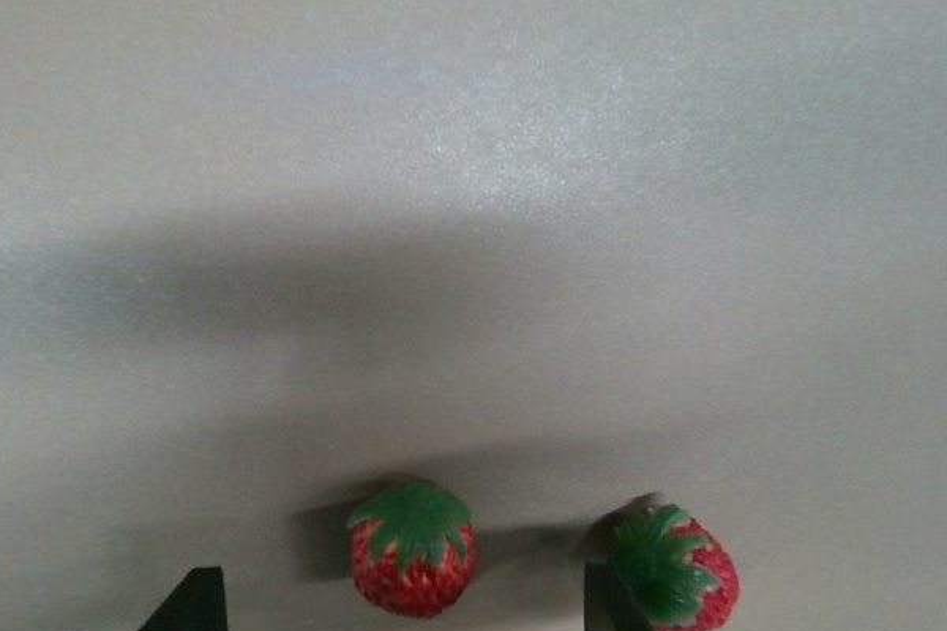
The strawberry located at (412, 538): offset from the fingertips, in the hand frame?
right: 3 millimeters, up: 20 millimeters, back: 22 millimeters
